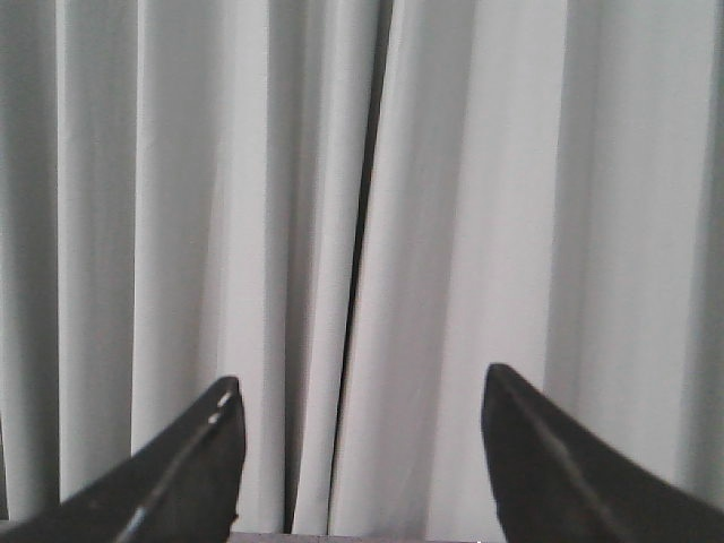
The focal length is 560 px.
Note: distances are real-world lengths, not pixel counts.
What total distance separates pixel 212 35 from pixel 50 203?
28.2 centimetres

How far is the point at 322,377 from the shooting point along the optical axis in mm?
642

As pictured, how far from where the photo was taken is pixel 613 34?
60.1 centimetres

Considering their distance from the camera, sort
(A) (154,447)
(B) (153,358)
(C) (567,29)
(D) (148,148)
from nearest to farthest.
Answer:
(A) (154,447) → (C) (567,29) → (D) (148,148) → (B) (153,358)

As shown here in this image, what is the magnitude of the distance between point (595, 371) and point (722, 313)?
0.489 ft

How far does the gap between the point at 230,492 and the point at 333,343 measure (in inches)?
21.38

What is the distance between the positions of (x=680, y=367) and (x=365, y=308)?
357mm

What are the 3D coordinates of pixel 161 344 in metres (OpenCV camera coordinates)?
(-0.231, 0.101, 0.656)

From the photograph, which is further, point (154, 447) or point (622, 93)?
point (622, 93)

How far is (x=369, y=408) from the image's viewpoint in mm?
646

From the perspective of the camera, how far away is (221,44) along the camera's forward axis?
63.2cm

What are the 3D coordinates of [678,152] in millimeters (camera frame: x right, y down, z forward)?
(344, -114, 605)

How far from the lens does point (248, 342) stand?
0.642 metres

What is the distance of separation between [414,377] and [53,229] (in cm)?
47.3

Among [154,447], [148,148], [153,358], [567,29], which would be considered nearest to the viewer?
[154,447]

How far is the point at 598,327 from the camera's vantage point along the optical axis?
2.165 ft

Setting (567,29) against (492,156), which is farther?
(492,156)

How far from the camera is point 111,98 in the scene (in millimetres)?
646

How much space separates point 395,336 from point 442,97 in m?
0.274

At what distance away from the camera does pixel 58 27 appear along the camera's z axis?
1.974 feet

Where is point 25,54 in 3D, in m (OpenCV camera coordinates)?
(-0.381, -0.233, 0.642)

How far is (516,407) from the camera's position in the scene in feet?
0.304

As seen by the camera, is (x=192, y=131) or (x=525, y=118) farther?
(x=192, y=131)
